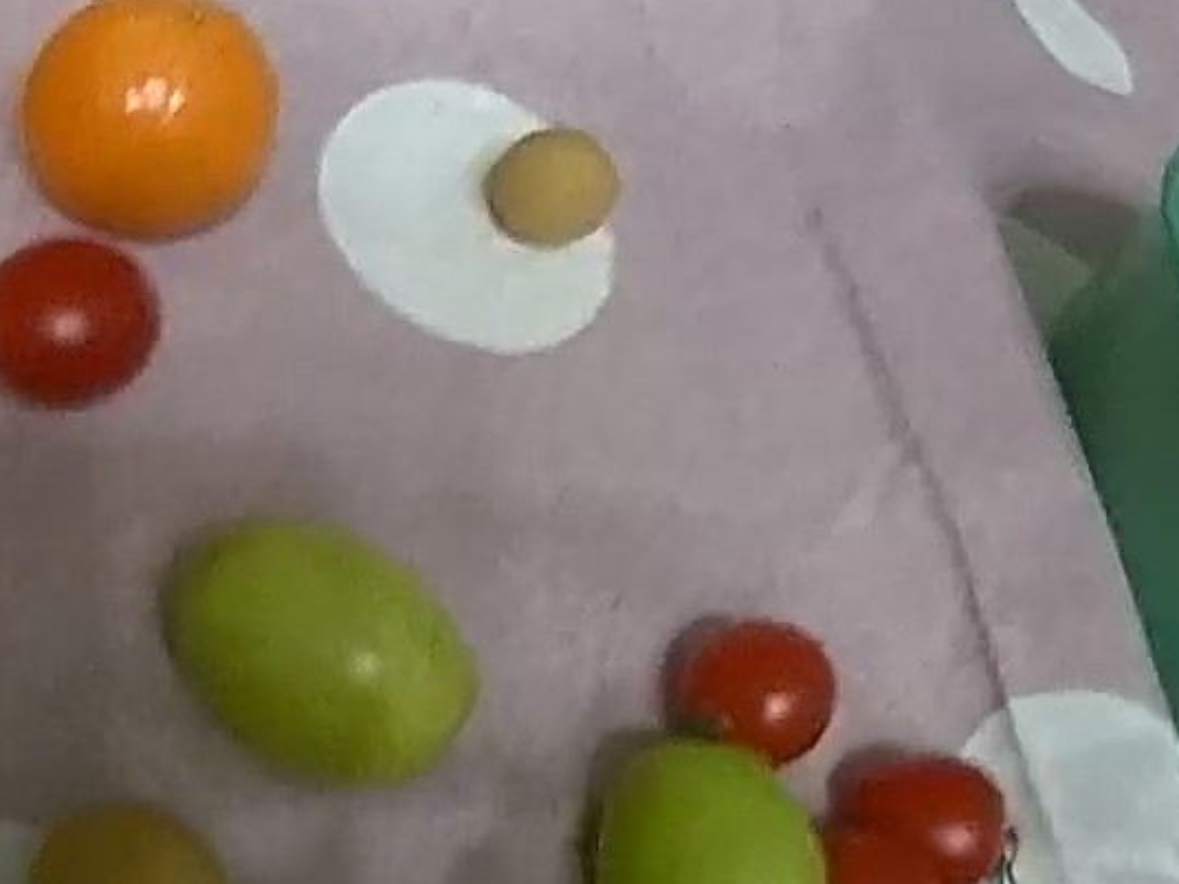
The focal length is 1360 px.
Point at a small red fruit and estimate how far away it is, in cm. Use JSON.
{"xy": [751, 687], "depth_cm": 23.3}
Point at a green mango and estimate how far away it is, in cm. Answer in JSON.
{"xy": [311, 647], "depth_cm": 19.1}
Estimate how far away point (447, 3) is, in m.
0.300
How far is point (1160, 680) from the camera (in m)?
0.267
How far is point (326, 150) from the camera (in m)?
0.275
